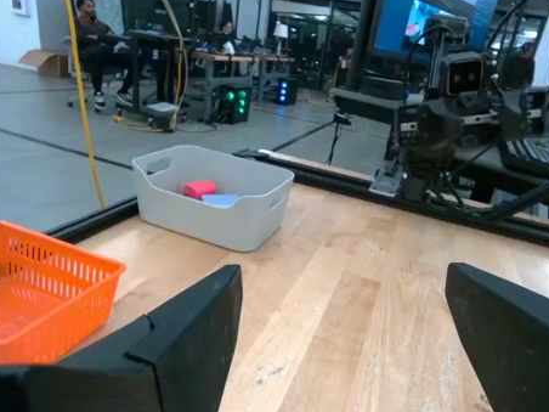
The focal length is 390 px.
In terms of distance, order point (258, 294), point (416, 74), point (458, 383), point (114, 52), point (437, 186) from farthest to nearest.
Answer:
point (114, 52)
point (416, 74)
point (437, 186)
point (258, 294)
point (458, 383)

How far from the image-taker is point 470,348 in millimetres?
90

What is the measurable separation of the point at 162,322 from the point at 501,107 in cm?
50.9

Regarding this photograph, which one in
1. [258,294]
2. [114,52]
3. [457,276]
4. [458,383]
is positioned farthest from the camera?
[114,52]

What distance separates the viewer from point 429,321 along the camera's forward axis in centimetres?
41.9

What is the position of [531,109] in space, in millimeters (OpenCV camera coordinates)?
(319, -120, 463)

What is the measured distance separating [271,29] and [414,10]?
4287mm

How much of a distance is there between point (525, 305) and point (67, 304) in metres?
0.310

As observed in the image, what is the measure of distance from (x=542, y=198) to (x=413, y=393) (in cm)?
51.3

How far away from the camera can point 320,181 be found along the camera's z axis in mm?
784

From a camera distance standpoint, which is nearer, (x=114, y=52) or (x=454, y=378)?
(x=454, y=378)

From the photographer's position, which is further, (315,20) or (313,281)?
(315,20)

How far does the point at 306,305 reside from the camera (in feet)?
1.394

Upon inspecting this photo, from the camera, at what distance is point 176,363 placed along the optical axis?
0.068 metres

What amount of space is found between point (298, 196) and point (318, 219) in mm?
98

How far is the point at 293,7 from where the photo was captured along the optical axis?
4937 millimetres

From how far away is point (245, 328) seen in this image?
1.243 ft

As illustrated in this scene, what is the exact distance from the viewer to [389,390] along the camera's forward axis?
325 millimetres

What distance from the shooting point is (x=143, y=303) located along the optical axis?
396 mm

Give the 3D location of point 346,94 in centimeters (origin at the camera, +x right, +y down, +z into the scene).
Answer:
(23.0, -35.3, 123.2)

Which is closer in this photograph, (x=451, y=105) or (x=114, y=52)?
(x=451, y=105)

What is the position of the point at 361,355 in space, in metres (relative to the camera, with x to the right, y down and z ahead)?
(0.082, 0.139, 0.361)

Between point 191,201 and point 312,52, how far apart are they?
197.89 inches
